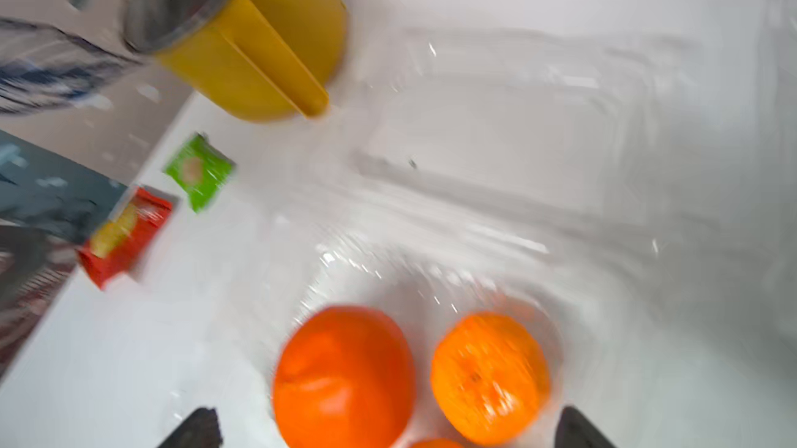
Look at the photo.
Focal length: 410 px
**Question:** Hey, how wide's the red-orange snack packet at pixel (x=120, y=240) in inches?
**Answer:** For the red-orange snack packet at pixel (x=120, y=240), the width is 1.8 in.

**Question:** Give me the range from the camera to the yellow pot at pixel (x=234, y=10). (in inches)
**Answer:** Relative to the camera, the yellow pot at pixel (x=234, y=10) sits at a depth of 11.2 in.

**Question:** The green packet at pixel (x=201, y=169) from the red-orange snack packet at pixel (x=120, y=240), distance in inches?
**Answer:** The distance separating the green packet at pixel (x=201, y=169) and the red-orange snack packet at pixel (x=120, y=240) is roughly 4.0 in.

